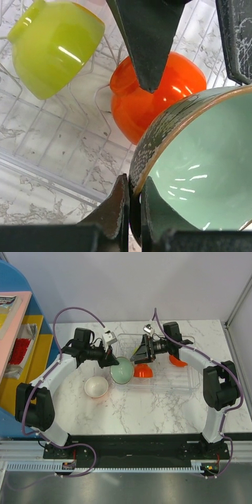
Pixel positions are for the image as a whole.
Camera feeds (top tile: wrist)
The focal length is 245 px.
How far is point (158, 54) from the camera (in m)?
0.189
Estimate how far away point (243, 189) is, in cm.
18.1
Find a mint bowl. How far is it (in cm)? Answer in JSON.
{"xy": [223, 162], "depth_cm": 18.1}
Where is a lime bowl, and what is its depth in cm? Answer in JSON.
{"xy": [53, 48], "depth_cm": 23.0}
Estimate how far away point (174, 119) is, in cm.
11.3
